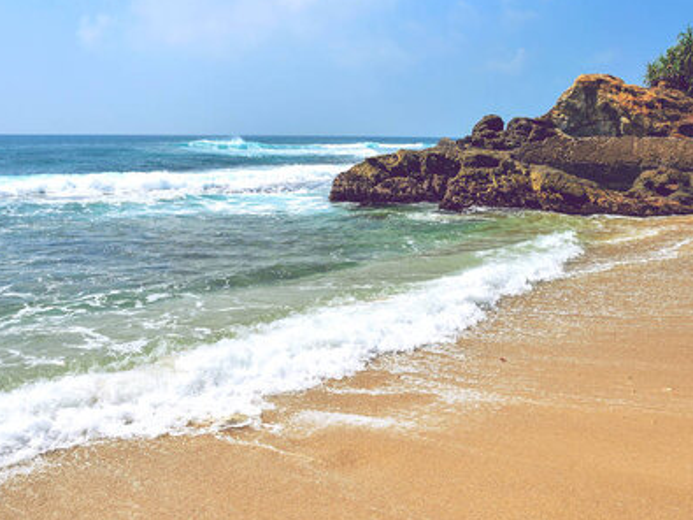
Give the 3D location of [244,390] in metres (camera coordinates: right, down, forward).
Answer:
(-0.75, 0.97, 4.04)

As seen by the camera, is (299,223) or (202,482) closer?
(202,482)

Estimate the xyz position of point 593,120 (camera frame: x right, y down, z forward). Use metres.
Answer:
(10.40, -5.86, 21.94)

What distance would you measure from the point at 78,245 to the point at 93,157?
41.6 metres

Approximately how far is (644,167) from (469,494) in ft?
65.1

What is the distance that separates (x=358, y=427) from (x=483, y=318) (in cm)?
277

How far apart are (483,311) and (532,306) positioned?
0.68 meters

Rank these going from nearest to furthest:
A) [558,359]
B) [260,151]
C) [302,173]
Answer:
1. [558,359]
2. [302,173]
3. [260,151]

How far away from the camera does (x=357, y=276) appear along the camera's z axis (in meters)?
8.19

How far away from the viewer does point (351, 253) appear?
33.8ft

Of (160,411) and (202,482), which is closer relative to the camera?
(202,482)

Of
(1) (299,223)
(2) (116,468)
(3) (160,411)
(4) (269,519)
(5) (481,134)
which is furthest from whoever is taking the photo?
(5) (481,134)

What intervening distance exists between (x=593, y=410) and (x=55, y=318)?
18.2ft

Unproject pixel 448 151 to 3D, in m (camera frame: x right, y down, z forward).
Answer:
(4.02, -4.24, 20.86)

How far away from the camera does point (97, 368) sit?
455 cm

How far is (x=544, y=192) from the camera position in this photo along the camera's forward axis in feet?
56.7

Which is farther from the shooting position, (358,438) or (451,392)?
(451,392)

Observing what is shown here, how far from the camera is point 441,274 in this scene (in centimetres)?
802

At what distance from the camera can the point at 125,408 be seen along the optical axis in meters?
3.71

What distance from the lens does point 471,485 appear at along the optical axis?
2.73 meters

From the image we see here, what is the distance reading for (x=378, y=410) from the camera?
3.71 metres

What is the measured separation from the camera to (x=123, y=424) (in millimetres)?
3552

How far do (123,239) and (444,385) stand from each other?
9727 millimetres
